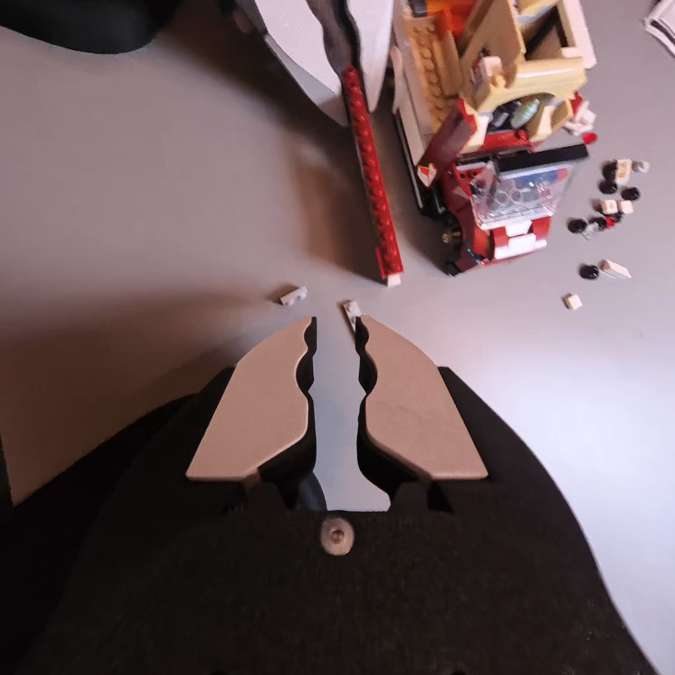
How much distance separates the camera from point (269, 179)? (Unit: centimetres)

Depth: 17.3 centimetres.

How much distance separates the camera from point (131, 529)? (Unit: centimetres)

Depth: 5.4 centimetres.

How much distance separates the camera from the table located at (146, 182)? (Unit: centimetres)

Depth: 16.3 centimetres.

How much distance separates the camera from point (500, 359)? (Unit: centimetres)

Depth: 18.8 centimetres.

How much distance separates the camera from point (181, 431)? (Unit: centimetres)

Depth: 7.3 centimetres.

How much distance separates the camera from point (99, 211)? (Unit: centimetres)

Depth: 15.9 centimetres.

